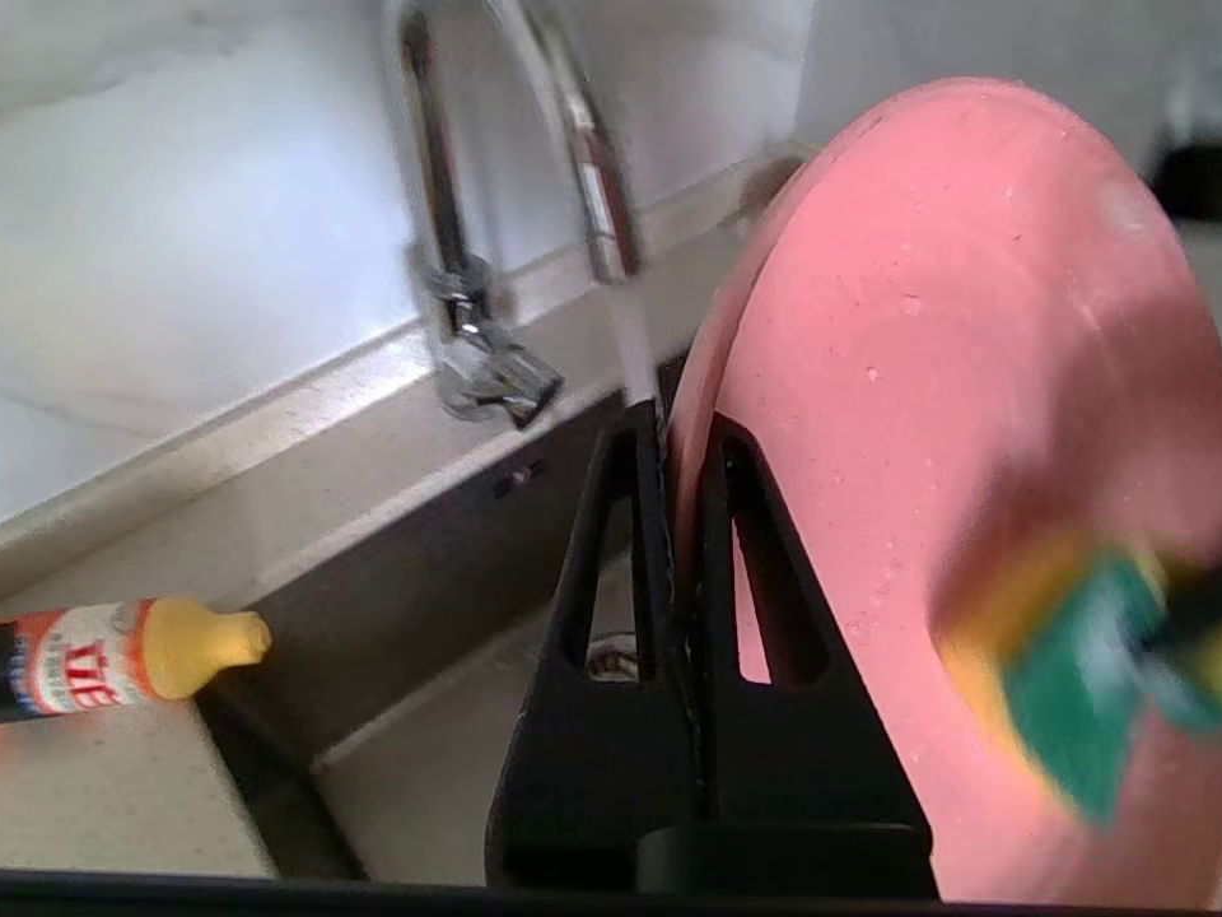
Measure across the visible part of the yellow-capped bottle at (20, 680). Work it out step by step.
True size ≈ 5.0 cm
Endpoints: (13, 617), (25, 719)
Size in the image = √((25 - 13)² + (719 - 617)²) = 103 px
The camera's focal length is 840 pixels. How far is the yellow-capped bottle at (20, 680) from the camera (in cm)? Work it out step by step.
Distance = focal length × true size / size in the image = 840 × 5.0 / 103 = 40.8 cm
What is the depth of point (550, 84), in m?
0.278
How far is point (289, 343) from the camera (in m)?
0.487
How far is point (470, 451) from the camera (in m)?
0.513
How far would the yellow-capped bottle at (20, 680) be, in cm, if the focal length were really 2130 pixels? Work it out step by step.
Distance = focal length × true size / size in the image = 2130 × 5.0 / 103 = 103.4 cm
